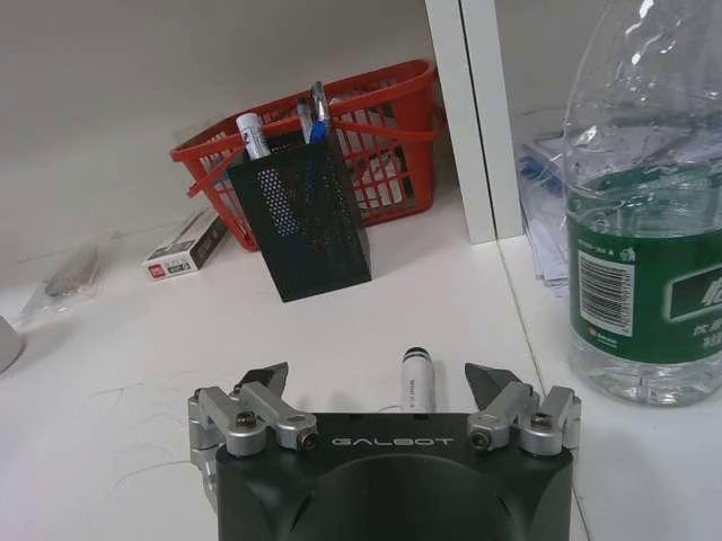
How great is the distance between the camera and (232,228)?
0.43 meters

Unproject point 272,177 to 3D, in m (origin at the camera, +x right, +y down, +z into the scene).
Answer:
(-0.055, -0.064, 0.292)

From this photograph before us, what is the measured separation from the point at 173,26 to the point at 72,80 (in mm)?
159

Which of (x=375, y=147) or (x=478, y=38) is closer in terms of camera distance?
(x=478, y=38)

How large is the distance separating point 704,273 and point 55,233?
31.05 inches

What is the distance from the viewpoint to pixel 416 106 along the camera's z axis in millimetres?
353

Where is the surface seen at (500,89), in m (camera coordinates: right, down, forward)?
(0.090, -0.115, 0.273)

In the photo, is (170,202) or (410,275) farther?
(170,202)

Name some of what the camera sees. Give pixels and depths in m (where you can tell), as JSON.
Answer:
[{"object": "red basket", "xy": [372, 135], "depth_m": 0.361}, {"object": "clear water bottle", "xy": [649, 225]}, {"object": "black mesh pen cup", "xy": [302, 215]}, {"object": "white pen", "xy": [414, 378], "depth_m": 0.213}]

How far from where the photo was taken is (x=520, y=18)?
0.45m

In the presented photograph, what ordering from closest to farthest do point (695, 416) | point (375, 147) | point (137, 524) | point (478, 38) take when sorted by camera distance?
point (695, 416) → point (137, 524) → point (478, 38) → point (375, 147)

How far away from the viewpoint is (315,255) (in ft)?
1.05

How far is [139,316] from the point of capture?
1.318ft

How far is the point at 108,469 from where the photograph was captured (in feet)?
0.79

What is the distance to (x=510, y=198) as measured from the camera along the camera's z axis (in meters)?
0.31

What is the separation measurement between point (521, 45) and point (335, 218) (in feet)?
1.06

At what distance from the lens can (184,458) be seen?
0.23 metres

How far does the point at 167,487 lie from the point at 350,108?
0.28 meters
